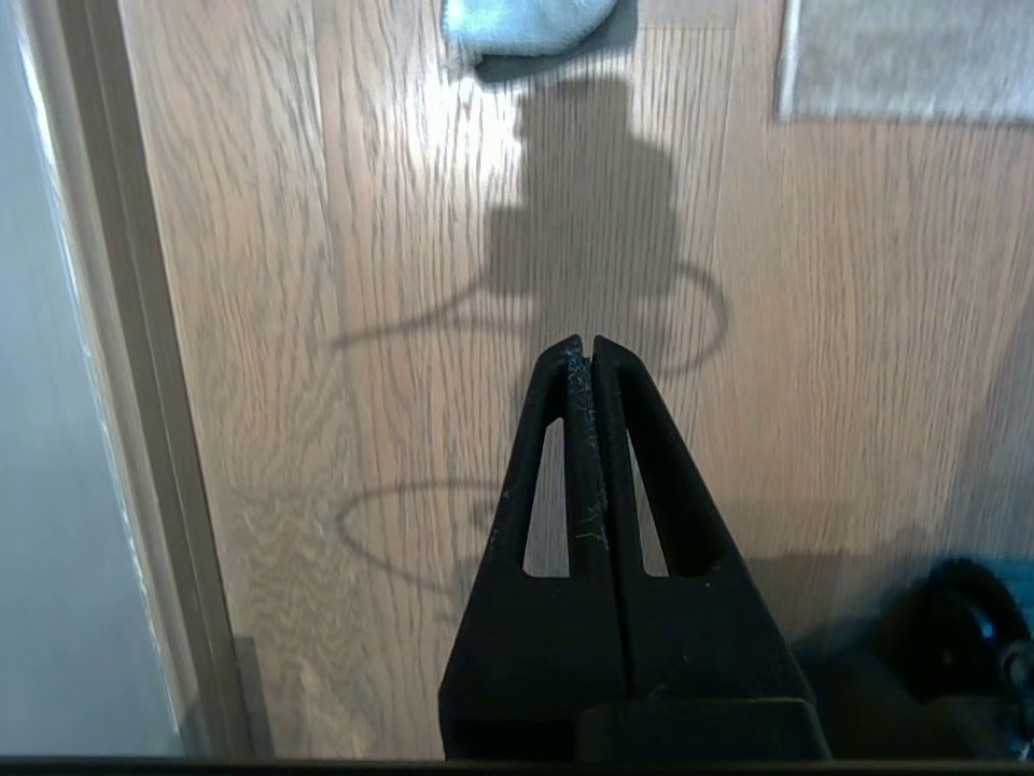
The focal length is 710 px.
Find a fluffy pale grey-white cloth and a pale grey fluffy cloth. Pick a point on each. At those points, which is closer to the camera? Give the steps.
Fluffy pale grey-white cloth: pixel (533, 33), depth: about 35.3 cm
Pale grey fluffy cloth: pixel (979, 60), depth: about 41.0 cm
Comparison: 35.3 < 41.0
Answer: fluffy pale grey-white cloth
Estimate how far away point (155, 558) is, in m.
0.486
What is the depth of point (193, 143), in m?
0.443
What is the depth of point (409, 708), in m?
0.619
